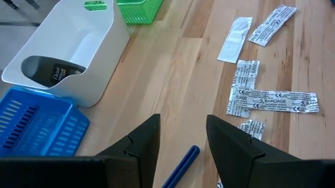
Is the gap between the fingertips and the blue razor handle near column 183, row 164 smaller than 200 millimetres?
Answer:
yes
